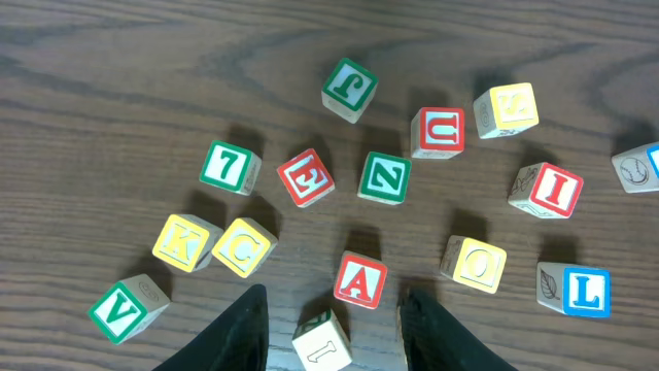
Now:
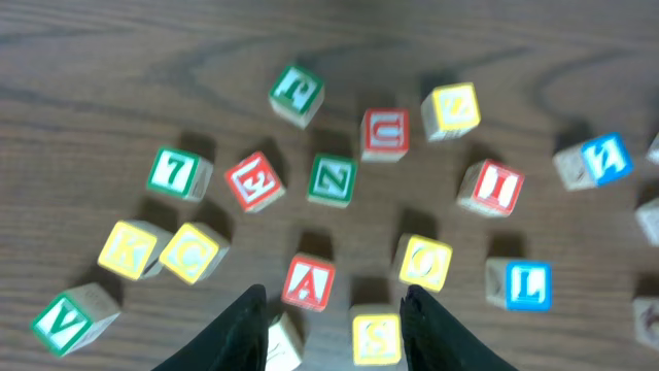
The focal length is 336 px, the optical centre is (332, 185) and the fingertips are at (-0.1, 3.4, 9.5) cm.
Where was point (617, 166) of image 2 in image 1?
out of view
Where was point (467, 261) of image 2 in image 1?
[518, 264]
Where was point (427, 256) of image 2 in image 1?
[481, 258]
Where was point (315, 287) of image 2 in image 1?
[367, 285]
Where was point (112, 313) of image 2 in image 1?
[163, 304]
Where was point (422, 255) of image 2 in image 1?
[476, 256]
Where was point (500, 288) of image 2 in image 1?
[556, 293]
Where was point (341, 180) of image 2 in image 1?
[395, 179]
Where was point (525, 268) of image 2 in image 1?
[583, 274]
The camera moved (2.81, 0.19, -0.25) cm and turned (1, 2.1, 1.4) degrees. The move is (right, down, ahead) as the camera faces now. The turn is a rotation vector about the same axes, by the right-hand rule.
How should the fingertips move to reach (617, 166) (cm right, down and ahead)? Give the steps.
Match in image 1: out of view, so can't triangulate
Depth ≈ 23.4 cm
Right of the camera ≈ 20.2 cm
Down from the camera ≈ -1.4 cm
Offset = (right, down, depth) - fingertips = (20.2, -1.4, 23.4) - (-0.1, 3.4, 9.5) = (20.3, -4.8, 13.9) cm
Is that point where the fingertips would close? no
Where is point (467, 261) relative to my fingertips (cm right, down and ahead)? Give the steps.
Match in image 1: (518, 264)
Lens distortion: small
With the camera's turn undone = (518, 264) rotated by (-1, -2.1, -1.4) degrees = (505, 264)
Shift in x = 505 - 467 = 38 px
Pixels from centre = 505 - 332 = 173 px
Depth = (focal length × move right - pixels from centre × move ahead) / shift = (336 × 2.81 - 173 × (-0.25)) / 38 = (944.16 - (-43.25)) / 38 = 987.41 / 38 = 26.0 cm
Right of the camera ≈ 10.6 cm
Down from the camera ≈ 5.9 cm
Offset = (right, down, depth) - fingertips = (10.6, 5.9, 26.0) - (-0.1, 3.4, 9.5) = (10.7, 2.5, 16.5) cm
Is that point where the fingertips would close? no
